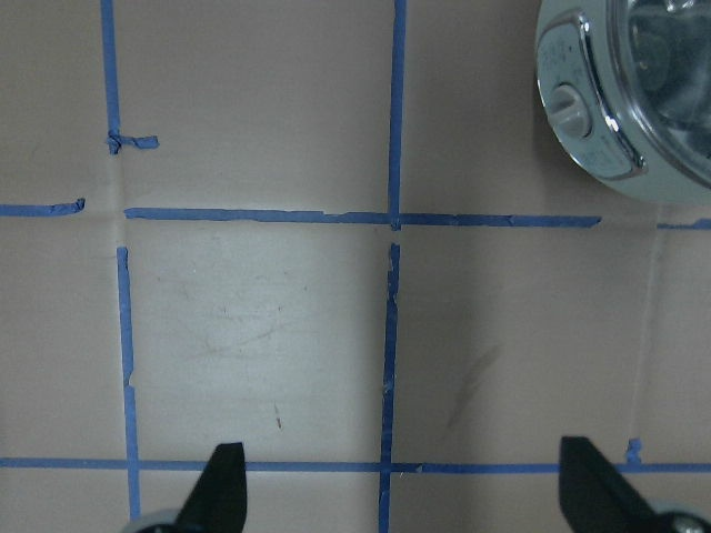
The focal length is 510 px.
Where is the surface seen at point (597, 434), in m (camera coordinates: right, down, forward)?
(0.228, 0.163, 0.495)

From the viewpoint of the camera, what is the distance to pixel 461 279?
465mm

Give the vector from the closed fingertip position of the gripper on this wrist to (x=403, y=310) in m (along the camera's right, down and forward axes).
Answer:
(0.028, -0.018, 0.308)

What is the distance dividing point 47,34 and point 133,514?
1.448 feet

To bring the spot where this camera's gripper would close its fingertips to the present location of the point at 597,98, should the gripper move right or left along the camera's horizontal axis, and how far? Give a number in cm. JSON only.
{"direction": "right", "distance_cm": 14.2}

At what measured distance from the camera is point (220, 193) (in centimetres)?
44.7

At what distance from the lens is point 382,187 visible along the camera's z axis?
0.449 meters

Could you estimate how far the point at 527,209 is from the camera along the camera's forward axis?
45.5 centimetres

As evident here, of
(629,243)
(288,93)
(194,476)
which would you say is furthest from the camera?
(194,476)

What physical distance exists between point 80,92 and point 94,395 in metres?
0.270

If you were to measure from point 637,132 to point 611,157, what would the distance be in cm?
3.3

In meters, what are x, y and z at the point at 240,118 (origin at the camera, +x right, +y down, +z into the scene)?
(-0.102, -0.125, 0.436)

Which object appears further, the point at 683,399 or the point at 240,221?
the point at 683,399

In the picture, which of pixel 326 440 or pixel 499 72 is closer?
pixel 499 72

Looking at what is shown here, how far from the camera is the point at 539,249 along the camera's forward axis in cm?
46.2

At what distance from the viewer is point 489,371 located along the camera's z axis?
0.481 m

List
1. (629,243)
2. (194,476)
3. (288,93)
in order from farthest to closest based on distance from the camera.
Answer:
1. (194,476)
2. (629,243)
3. (288,93)

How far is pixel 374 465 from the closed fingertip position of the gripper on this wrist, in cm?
36.1

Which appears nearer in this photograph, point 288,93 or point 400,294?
point 288,93

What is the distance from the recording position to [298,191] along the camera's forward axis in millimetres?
448

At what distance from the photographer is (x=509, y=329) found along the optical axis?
18.67 inches

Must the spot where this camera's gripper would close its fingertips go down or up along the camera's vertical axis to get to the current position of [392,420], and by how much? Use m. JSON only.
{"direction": "down", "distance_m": 0.088}

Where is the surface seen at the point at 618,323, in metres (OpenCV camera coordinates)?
(0.239, 0.054, 0.475)

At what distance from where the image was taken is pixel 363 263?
460 millimetres

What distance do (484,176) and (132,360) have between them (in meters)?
0.359

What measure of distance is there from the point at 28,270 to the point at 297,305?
0.240 meters

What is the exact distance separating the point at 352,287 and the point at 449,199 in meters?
0.116
